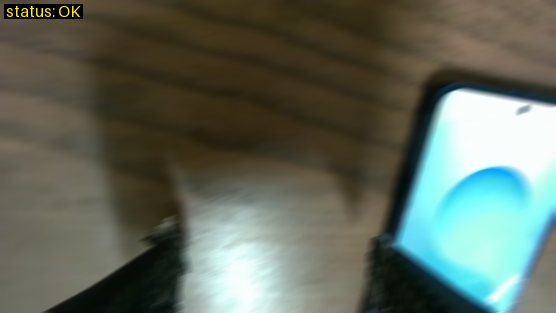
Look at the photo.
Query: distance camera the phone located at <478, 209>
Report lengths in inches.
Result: ~4.6 inches
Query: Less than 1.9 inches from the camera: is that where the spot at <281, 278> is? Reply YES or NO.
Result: NO
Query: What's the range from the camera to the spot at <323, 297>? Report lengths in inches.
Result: ~4.9 inches
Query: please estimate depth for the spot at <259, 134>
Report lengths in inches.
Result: ~3.9 inches
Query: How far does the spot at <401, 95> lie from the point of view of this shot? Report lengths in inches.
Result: ~4.1 inches
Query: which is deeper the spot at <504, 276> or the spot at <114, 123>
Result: the spot at <504, 276>
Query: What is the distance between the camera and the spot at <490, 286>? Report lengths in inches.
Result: ~5.2 inches
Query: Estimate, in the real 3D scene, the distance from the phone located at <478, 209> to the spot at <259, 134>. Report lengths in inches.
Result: ~3.8 inches
